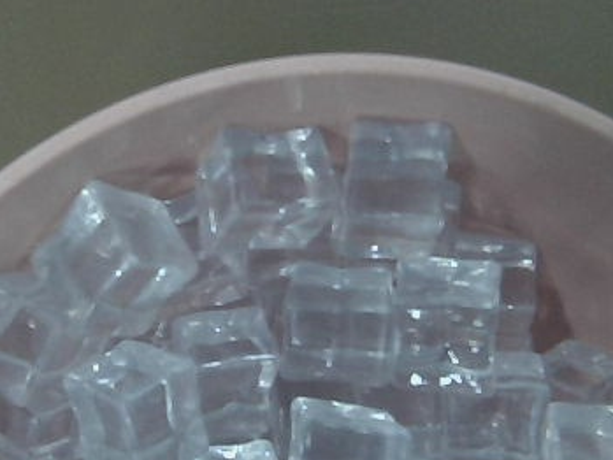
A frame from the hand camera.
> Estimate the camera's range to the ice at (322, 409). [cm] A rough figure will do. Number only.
17
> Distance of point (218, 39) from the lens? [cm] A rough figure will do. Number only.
24
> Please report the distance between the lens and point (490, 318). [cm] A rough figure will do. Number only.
18
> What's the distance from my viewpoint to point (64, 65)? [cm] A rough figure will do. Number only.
24
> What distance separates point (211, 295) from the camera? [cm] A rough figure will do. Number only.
18
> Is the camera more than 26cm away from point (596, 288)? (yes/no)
no
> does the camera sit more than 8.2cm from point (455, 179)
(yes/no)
yes
